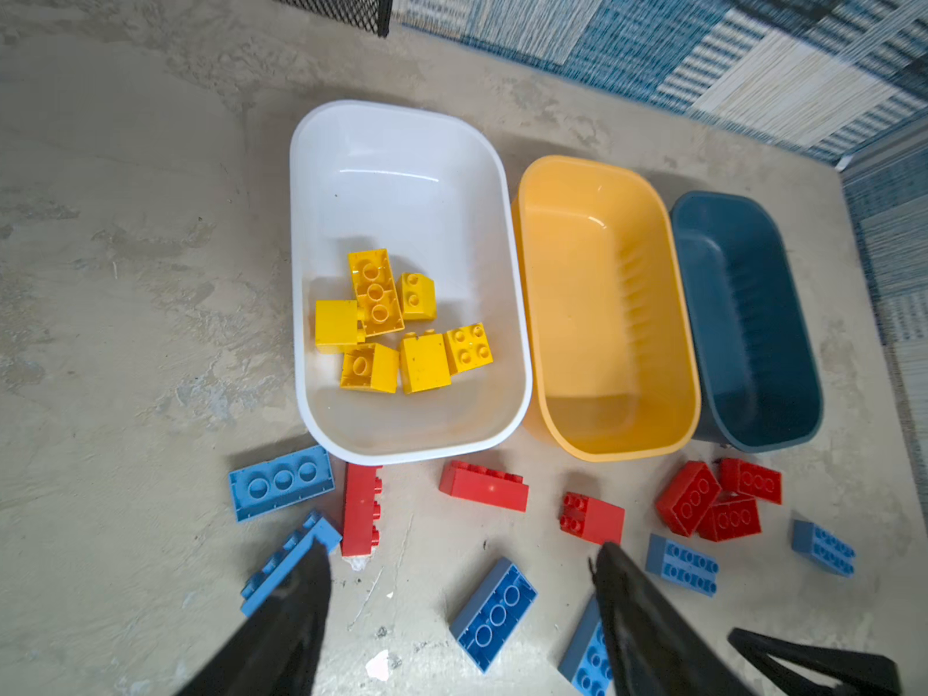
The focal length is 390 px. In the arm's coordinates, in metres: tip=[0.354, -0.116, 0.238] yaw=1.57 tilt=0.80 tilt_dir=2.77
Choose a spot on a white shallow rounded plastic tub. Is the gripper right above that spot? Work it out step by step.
White shallow rounded plastic tub: at (409, 150)
Spot straight below the gripper: (371, 488)
Error right in the picture ≈ 0.017 m
Error up in the picture ≈ 0.260 m
Picture right, in the arm's axes = (cos(yaw), sin(yaw)) = (cos(1.57), sin(1.57)) = (0.001, 1.000)
Picture up, in the arm's axes = (-sin(yaw), cos(yaw)) = (-1.000, 0.001)
Move = error right * picture right + error up * picture up = 0.017 * (0.001, 1.000) + 0.260 * (-1.000, 0.001) = (-0.260, 0.017) m
Goal = tip + move = (0.354, -0.116) + (-0.260, 0.017) = (0.094, -0.099) m
Length of the move = sqrt((-0.260)^2 + 0.017^2) = 0.261 m
Lined up (within 0.02 m)? 0.261 >= 0.02, so no
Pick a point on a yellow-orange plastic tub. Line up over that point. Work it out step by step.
Yellow-orange plastic tub: at (602, 301)
Spot straight below the gripper: (371, 488)
Error right in the picture ≈ 0.223 m
Error up in the picture ≈ 0.160 m
Picture right, in the arm's axes = (cos(yaw), sin(yaw)) = (cos(1.57), sin(1.57)) = (0.001, 1.000)
Picture up, in the arm's axes = (-sin(yaw), cos(yaw)) = (-1.000, 0.001)
Move = error right * picture right + error up * picture up = 0.223 * (0.001, 1.000) + 0.160 * (-1.000, 0.001) = (-0.160, 0.223) m
Goal = tip + move = (0.354, -0.116) + (-0.160, 0.223) = (0.194, 0.107) m
Length of the move = sqrt((-0.160)^2 + 0.223^2) = 0.274 m
Lined up already (within 0.02 m)? 0.274 >= 0.02, so no
